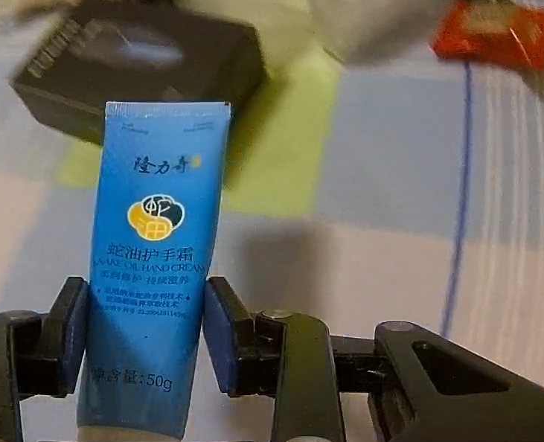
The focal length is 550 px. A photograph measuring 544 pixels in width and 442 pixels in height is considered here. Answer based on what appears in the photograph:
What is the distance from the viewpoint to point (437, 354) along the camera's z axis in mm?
88

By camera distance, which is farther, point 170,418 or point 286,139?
point 286,139

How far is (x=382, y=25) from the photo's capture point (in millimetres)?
305

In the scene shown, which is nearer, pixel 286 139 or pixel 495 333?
pixel 495 333

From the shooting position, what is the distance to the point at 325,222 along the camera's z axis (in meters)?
0.276

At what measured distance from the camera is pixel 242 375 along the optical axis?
97 mm

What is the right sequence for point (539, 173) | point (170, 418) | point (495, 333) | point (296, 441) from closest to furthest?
point (296, 441) < point (170, 418) < point (495, 333) < point (539, 173)

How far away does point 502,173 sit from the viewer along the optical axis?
27.3cm

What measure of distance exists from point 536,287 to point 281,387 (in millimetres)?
207

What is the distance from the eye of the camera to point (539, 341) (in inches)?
9.06

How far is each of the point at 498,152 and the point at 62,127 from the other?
0.257m

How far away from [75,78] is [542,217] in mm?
262

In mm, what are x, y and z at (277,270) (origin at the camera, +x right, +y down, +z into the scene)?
(3, 24, 268)

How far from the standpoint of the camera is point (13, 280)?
28.4cm

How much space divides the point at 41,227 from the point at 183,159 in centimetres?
20.0

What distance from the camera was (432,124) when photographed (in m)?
0.293

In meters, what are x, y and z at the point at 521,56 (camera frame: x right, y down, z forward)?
(0.141, -0.083, 0.273)

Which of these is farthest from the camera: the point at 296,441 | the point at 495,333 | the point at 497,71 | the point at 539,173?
the point at 497,71

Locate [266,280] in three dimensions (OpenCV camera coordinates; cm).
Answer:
(-0.2, 2.8, 26.6)

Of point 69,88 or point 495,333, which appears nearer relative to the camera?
point 495,333

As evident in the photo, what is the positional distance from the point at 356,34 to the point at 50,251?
0.692ft

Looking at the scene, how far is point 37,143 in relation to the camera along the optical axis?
0.328 m

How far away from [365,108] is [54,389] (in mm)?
250
